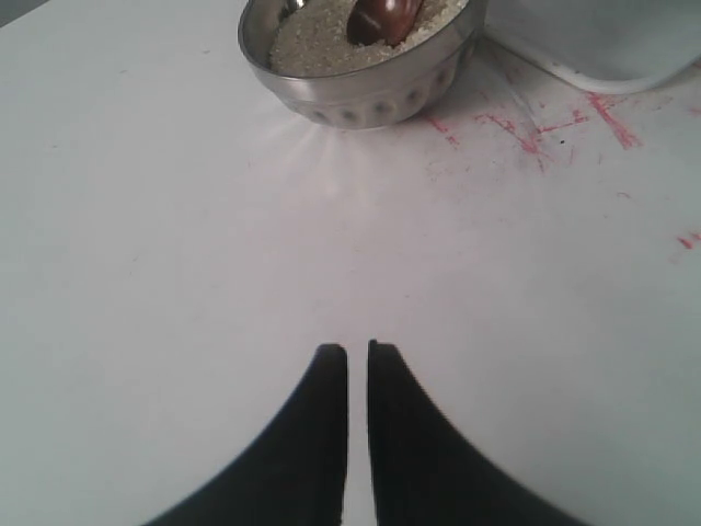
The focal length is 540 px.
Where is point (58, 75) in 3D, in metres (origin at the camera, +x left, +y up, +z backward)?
(0.324, 0.183, -0.609)

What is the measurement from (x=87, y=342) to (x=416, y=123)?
0.286m

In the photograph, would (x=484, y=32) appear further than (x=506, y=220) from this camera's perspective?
Yes

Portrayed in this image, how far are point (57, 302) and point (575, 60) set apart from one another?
0.427 meters

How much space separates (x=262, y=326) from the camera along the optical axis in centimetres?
34.4

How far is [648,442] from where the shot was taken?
0.247 m

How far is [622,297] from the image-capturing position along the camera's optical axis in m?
0.295

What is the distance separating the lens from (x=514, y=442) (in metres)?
0.260

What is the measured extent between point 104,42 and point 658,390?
2.102ft

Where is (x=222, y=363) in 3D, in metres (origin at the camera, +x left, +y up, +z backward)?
(0.078, -0.077, -0.334)

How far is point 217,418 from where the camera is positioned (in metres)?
0.310

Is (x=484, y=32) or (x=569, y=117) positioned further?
(x=484, y=32)

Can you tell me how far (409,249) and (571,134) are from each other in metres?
0.140

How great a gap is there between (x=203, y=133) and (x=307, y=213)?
154 millimetres

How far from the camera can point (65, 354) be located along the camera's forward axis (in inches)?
14.64

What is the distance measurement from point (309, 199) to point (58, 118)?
1.052 ft

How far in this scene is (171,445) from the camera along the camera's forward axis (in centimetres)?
30.7

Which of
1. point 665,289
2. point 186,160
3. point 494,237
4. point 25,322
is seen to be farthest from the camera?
point 186,160

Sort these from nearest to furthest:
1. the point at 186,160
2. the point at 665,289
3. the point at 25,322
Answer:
the point at 665,289 < the point at 25,322 < the point at 186,160

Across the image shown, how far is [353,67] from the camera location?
0.403 metres

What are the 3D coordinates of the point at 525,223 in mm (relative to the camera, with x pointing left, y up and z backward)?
(-111, 10, -341)

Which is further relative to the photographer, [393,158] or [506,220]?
[393,158]

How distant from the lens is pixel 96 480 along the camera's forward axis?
1.001 feet
